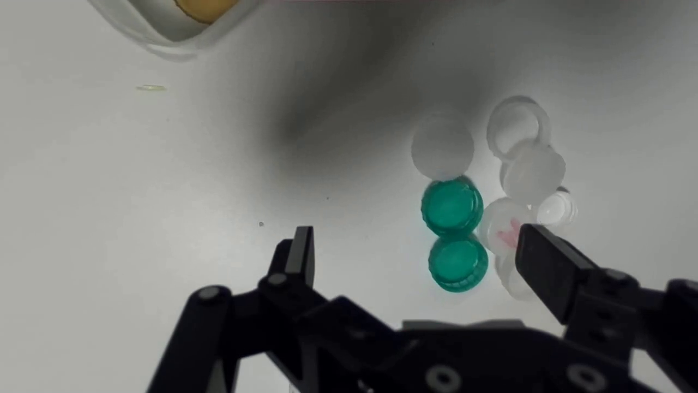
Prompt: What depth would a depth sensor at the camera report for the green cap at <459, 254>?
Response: Around 10.2 inches.

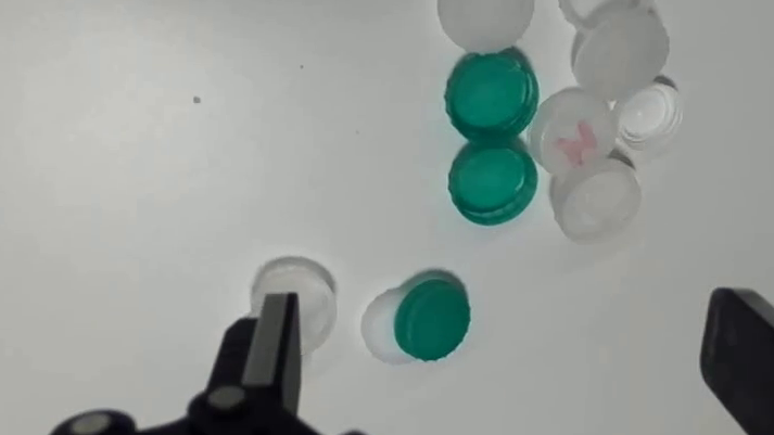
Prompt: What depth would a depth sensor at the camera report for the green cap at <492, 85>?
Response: Around 12.8 inches.

